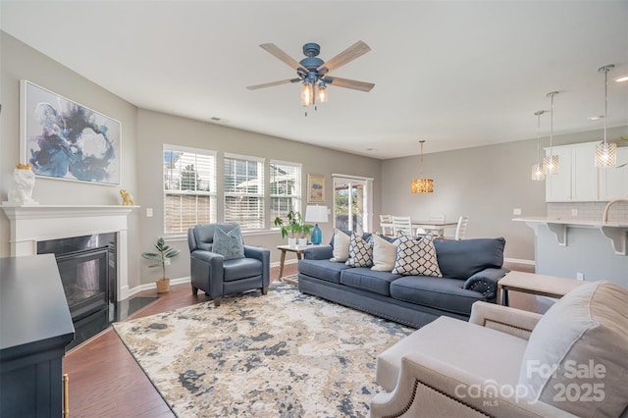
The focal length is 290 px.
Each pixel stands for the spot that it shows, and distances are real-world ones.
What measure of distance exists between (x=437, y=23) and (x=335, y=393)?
2.81 meters

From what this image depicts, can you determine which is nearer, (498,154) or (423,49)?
(423,49)

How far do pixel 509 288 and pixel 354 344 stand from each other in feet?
4.38

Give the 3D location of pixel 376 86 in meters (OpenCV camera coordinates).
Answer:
(0.74, -1.46, 3.44)

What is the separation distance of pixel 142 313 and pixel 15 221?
1.49m

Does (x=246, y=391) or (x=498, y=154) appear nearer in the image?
(x=246, y=391)

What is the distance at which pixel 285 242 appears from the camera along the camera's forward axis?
6.01 meters

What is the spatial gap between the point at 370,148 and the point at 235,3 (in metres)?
5.47

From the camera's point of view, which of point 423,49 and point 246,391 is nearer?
point 246,391

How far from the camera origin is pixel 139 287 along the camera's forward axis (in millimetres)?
4176

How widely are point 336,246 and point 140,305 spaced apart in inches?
100

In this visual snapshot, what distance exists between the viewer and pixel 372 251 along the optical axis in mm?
3541

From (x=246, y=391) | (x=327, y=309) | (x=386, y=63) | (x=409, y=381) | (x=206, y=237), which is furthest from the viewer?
(x=206, y=237)

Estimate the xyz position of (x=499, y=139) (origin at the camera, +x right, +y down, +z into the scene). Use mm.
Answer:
(3995, -1486, 6191)

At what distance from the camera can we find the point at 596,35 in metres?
2.40

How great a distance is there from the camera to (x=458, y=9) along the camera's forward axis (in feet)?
6.87

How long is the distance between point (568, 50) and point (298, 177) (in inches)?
186

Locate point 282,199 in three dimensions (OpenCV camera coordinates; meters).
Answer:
(-0.68, -0.20, 6.14)

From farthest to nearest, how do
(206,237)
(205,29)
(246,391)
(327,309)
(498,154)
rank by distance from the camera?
(498,154)
(206,237)
(327,309)
(205,29)
(246,391)

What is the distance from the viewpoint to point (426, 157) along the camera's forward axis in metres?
7.74

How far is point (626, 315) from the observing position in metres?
0.97

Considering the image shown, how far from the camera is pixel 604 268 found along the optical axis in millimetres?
3201

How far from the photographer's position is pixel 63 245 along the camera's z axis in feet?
9.69
